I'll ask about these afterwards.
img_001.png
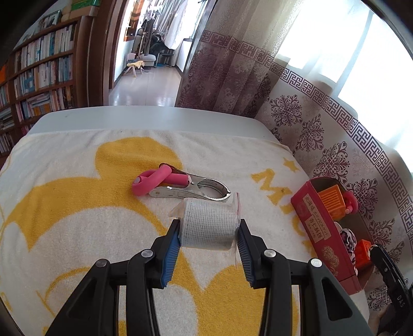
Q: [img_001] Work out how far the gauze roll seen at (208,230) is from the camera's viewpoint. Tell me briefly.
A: Roughly 101 mm.
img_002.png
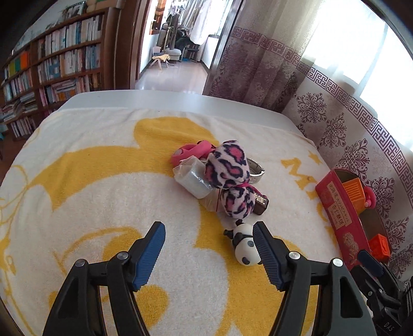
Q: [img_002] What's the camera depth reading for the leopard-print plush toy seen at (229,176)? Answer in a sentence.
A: It's roughly 154 mm from the lens.
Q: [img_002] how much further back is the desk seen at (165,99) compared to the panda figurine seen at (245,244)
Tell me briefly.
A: Estimated 220 mm.
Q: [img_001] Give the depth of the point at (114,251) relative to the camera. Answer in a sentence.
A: It's 146 mm away.
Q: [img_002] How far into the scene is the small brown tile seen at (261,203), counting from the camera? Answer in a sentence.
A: The camera is 197 mm from the small brown tile seen at (261,203).
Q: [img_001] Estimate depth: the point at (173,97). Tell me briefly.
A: Roughly 2106 mm from the viewpoint.
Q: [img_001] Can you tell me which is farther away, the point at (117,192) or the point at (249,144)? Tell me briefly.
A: Farther: the point at (249,144)
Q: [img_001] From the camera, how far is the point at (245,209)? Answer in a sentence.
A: Its depth is about 244 mm.
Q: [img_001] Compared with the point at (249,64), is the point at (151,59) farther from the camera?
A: yes
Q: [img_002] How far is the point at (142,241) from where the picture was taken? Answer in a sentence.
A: I'd say 87 mm.
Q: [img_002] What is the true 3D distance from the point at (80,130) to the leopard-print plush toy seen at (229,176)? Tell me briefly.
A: Roughly 294 mm.
